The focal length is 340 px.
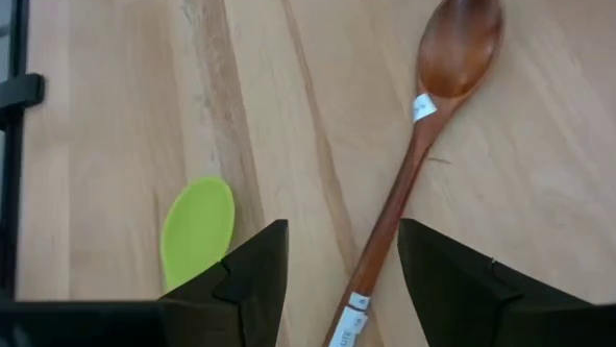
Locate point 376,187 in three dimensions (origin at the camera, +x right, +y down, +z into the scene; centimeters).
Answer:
(3.9, 0.8, 19.1)

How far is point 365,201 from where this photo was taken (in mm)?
190

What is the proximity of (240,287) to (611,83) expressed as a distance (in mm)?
216

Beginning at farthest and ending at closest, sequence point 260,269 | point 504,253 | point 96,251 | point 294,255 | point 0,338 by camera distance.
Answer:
point 96,251, point 294,255, point 504,253, point 260,269, point 0,338

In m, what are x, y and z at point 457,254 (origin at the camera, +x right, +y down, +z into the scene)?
(0.035, 0.019, 0.078)

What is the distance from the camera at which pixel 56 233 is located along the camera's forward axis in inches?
9.37

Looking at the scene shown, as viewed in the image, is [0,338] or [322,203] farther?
[322,203]

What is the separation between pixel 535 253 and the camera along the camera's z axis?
162 millimetres

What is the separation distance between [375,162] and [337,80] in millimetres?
60

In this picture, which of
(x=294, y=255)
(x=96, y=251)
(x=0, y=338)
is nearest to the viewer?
(x=0, y=338)

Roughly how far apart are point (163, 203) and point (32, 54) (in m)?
0.205

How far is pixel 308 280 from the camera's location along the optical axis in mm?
186

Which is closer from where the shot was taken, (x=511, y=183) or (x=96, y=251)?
(x=511, y=183)

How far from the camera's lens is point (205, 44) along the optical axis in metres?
0.251

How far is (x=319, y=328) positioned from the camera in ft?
0.585

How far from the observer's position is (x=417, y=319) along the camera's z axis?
0.168 meters

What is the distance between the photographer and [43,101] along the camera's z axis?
27.7 cm

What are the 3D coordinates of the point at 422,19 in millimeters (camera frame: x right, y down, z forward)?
(72, -97, 212)

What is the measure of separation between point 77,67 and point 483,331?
13.08 inches

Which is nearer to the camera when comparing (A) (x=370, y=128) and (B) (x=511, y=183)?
(B) (x=511, y=183)

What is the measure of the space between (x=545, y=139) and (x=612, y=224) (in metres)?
0.050

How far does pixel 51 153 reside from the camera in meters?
0.259

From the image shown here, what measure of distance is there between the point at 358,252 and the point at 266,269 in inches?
4.65
